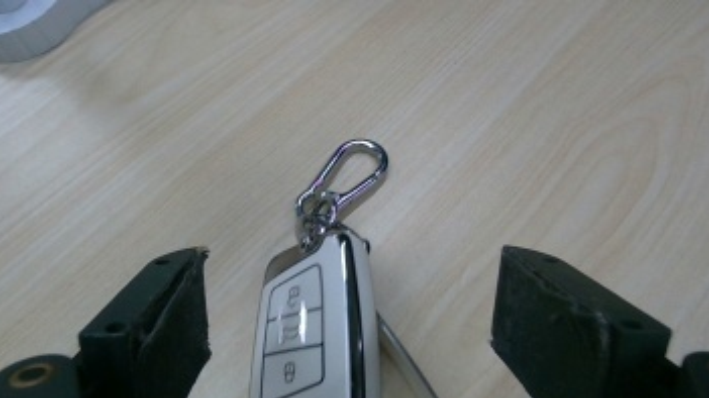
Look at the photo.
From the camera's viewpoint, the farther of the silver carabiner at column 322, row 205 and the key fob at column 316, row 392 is the silver carabiner.
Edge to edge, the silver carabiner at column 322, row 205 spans 0.017 meters.
